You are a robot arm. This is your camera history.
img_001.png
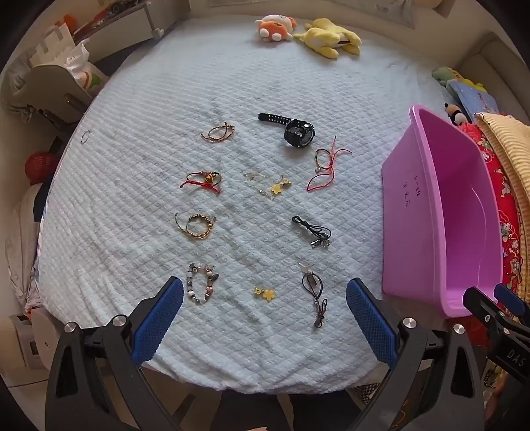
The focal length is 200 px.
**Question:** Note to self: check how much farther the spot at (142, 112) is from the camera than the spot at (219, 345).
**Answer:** Around 13.6 cm deeper.

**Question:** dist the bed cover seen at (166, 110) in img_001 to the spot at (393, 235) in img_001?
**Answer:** approx 61.6 cm

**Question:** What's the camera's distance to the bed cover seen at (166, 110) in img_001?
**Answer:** The bed cover seen at (166, 110) in img_001 sits about 44.4 cm away.

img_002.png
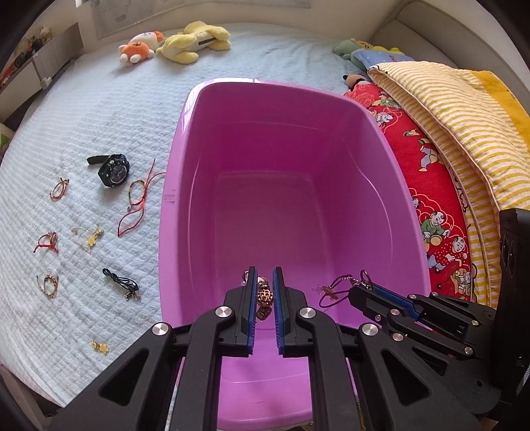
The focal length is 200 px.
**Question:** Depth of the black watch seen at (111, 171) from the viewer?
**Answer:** The depth is 28.2 cm.

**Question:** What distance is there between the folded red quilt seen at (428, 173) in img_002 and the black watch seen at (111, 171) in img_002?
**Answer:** Around 51.3 cm, point to point.

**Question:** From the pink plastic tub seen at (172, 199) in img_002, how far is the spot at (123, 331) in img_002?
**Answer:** Best guess: 27.2 cm.

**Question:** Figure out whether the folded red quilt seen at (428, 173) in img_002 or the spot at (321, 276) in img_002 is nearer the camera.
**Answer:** Closer: the folded red quilt seen at (428, 173) in img_002

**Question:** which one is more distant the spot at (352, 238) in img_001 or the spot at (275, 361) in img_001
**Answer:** My answer is the spot at (352, 238) in img_001.

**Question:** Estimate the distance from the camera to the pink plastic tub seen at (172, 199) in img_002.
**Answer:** Roughly 14.1 cm.

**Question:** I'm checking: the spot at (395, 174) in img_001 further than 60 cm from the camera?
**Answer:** no

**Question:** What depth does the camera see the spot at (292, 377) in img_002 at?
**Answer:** Its depth is about 16.2 cm.

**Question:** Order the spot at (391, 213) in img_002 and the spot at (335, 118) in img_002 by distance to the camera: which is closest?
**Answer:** Should be the spot at (391, 213) in img_002.

